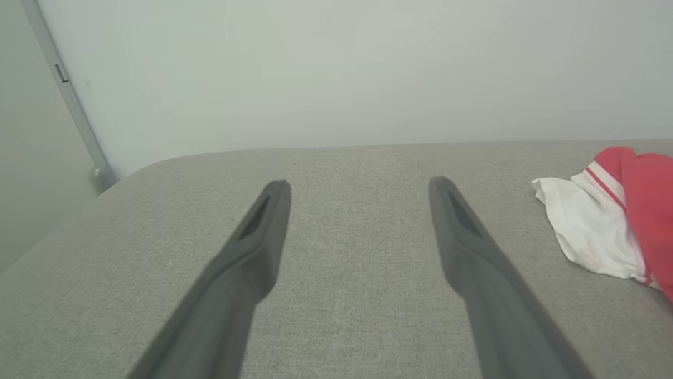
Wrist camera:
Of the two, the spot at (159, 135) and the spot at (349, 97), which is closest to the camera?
The spot at (349, 97).

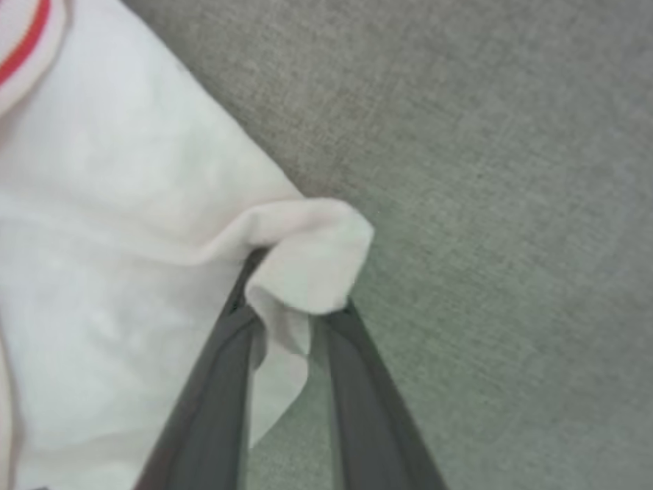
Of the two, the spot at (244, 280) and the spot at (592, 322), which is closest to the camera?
The spot at (244, 280).

